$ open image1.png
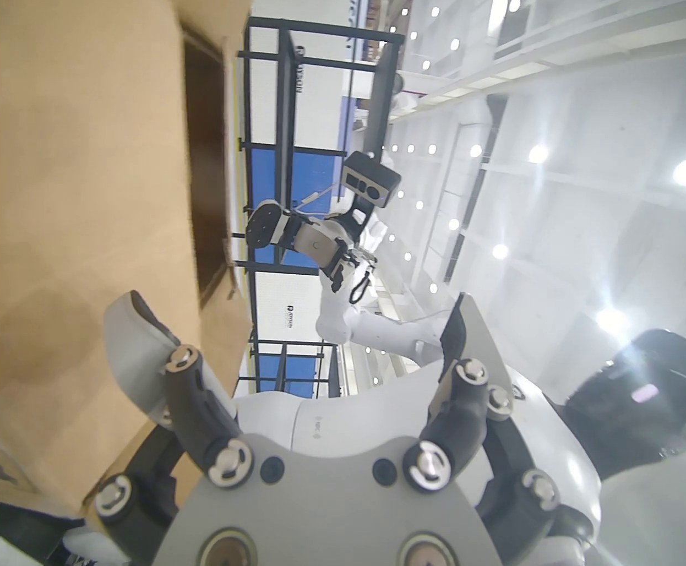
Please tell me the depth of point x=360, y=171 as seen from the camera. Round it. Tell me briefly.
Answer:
It's roughly 0.3 m from the lens.
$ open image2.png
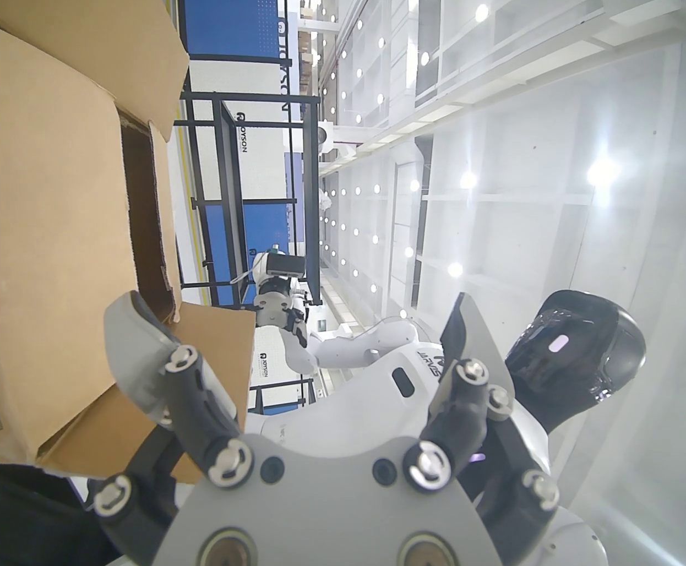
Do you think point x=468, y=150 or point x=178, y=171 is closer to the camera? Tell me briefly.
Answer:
Point x=178, y=171, it seems.
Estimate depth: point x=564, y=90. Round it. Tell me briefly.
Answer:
The camera is 3.5 m from point x=564, y=90.
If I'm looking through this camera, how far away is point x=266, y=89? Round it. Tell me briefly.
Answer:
Point x=266, y=89 sits about 2.7 m away.
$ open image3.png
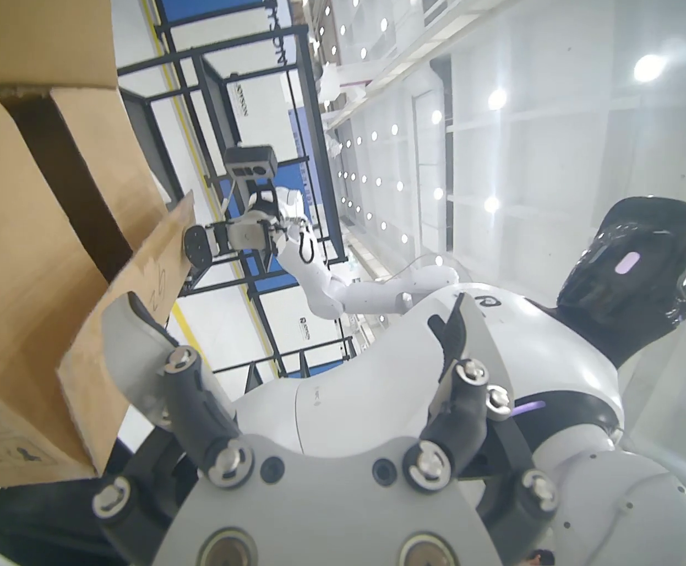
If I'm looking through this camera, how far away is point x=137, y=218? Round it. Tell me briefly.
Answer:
It's about 0.3 m away.
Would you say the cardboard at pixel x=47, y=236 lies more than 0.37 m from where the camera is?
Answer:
no
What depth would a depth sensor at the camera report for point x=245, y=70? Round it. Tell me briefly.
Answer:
The depth is 2.5 m.
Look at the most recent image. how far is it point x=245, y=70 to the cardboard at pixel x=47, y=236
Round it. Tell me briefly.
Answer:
3.2 m or so.
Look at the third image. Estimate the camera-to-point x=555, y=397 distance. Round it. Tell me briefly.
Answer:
I'd say 0.3 m.
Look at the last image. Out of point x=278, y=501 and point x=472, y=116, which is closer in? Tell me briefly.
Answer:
Point x=278, y=501 is in front.
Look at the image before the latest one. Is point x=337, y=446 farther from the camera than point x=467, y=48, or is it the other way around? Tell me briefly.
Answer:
That would be point x=467, y=48.
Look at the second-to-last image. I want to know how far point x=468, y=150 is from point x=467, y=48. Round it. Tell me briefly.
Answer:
The distance is about 1.4 m.
